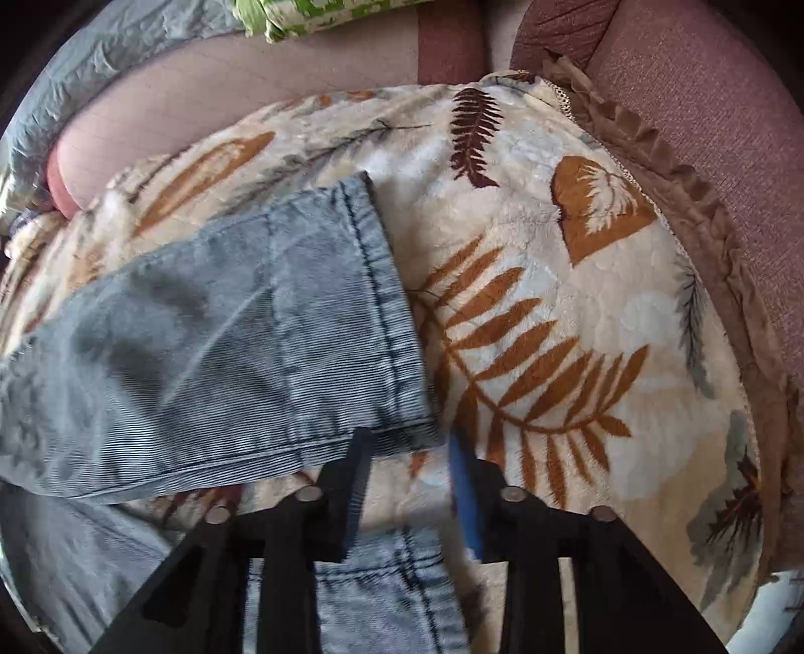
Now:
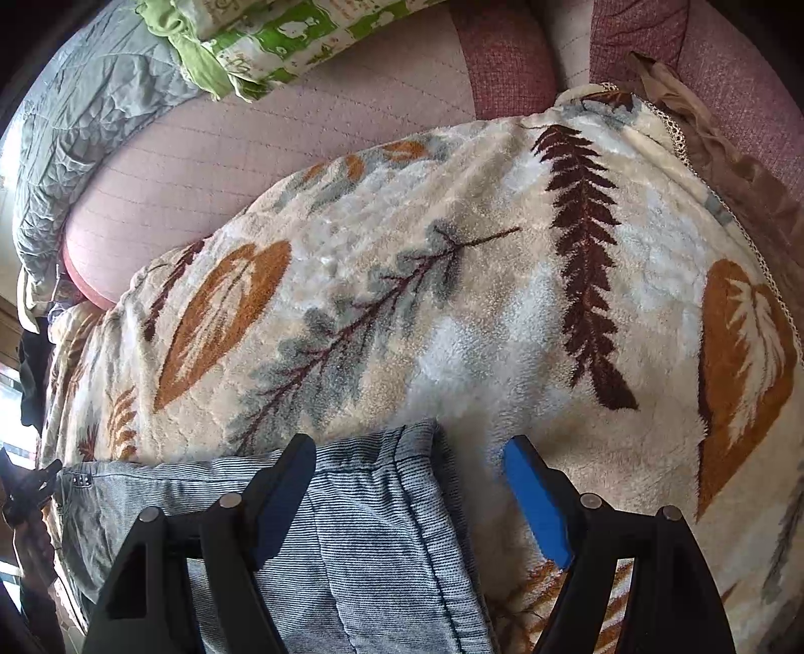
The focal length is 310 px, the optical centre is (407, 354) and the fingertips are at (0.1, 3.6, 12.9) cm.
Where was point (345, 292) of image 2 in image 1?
[314, 147]
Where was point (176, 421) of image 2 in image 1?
[151, 238]
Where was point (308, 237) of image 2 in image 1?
[289, 128]
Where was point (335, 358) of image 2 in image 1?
[302, 171]
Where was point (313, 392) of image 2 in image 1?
[283, 186]
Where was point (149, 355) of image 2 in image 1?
[132, 210]
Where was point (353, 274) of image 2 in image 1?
[319, 140]
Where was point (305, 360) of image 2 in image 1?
[280, 175]
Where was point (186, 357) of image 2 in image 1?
[171, 199]
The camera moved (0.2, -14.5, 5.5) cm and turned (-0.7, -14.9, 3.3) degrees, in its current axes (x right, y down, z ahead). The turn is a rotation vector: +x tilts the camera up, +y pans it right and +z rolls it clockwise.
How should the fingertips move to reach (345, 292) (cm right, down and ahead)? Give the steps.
Same point in image 1: (314, 147)
Lens distortion: too large to triangulate
Depth ≈ 17.4 cm
Right of the camera = (x − centre x) × depth ÷ focal length = (345 − 407) × 17.4 ÷ 310 = -3.5 cm
Down from the camera = (y − centre y) × depth ÷ focal length = (292 − 354) × 17.4 ÷ 310 = -3.5 cm
From the fingertips = (right, down, depth) − fingertips = (-3.5, -3.5, 17.4) − (0.1, 3.6, 12.9) = (-3.6, -7.1, 4.5) cm
Would closing now pinch that exact spot? no
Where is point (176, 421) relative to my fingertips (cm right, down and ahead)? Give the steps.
Same point in image 1: (151, 238)
Lens distortion: too large to triangulate
Depth ≈ 18.3 cm
Right of the camera ≈ -17.6 cm
Down from the camera ≈ 5.1 cm
From the fingertips = (right, down, depth) − fingertips = (-17.6, 5.1, 18.3) − (0.1, 3.6, 12.9) = (-17.7, 1.5, 5.4) cm
Would closing now pinch that exact spot? no
